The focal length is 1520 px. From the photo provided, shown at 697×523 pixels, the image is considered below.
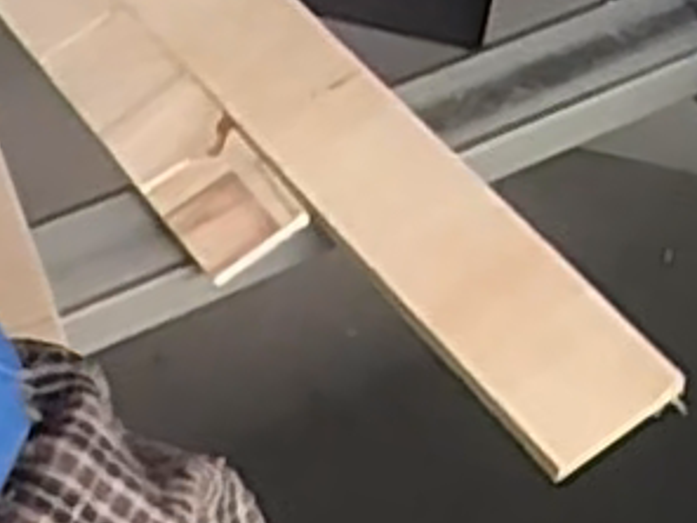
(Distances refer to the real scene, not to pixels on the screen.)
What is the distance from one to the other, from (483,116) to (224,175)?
0.526ft

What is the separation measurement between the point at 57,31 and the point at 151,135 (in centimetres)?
8.3

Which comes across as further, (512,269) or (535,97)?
(535,97)

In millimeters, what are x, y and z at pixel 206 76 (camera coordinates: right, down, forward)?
(-75, -98, 800)

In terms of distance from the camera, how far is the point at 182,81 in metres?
0.76

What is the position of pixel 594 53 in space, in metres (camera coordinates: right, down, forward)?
(0.136, -0.115, 0.837)

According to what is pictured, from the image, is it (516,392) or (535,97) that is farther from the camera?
(535,97)

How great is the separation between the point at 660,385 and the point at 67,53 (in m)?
0.34

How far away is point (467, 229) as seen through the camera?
0.73m

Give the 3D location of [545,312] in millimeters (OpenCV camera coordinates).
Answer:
(93, 24, 714)

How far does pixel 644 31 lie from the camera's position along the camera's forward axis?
849 mm

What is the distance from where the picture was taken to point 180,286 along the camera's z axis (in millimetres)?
718

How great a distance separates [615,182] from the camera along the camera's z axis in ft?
4.79

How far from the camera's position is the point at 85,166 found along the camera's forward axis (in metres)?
0.74

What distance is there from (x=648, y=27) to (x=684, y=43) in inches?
0.90

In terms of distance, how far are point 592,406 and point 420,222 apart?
124mm

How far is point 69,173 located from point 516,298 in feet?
0.74

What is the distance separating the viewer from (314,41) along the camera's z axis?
79.8cm

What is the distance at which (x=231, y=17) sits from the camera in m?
0.81

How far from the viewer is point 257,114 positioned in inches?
31.00
